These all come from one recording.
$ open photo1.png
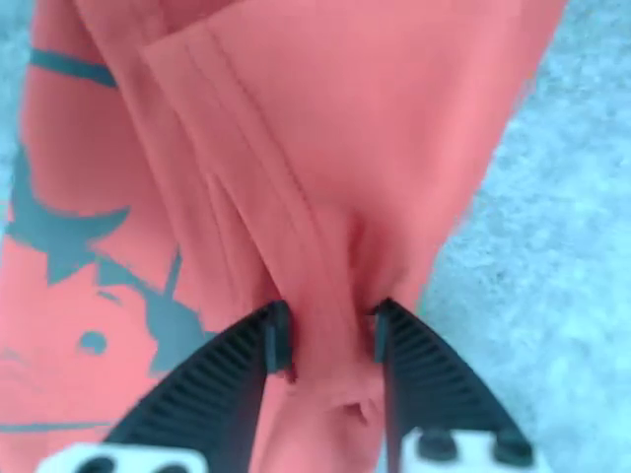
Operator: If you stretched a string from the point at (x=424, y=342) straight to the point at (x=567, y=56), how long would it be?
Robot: About 84 millimeters apart.
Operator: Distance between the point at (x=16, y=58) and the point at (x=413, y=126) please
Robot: Approximately 111 millimeters.
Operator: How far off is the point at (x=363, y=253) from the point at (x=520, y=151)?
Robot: Somewhere around 54 millimeters.
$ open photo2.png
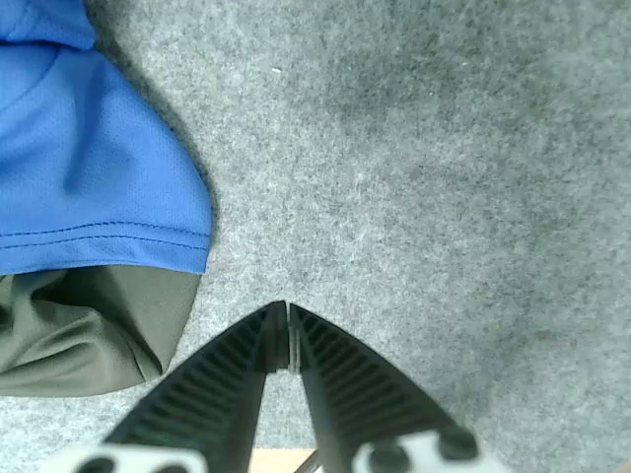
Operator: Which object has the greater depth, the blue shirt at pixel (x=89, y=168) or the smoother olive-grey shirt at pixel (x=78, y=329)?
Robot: the smoother olive-grey shirt
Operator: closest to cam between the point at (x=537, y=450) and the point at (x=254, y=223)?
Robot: The point at (x=254, y=223) is nearer the lens.
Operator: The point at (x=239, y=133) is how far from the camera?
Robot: Close to 181 millimeters.
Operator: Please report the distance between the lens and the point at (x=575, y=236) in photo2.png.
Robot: 205 millimeters or so.
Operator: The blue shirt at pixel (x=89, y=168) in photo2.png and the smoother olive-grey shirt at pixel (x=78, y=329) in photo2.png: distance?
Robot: Straight line: 70 millimeters.
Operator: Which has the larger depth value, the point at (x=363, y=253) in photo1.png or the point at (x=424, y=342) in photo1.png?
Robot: Looks like the point at (x=363, y=253) in photo1.png.
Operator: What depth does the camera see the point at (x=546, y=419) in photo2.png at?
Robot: Maybe 248 millimeters.
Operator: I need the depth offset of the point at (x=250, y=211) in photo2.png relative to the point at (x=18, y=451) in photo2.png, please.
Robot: About -54 millimeters.
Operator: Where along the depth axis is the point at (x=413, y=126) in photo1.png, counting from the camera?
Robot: That's 123 millimeters.
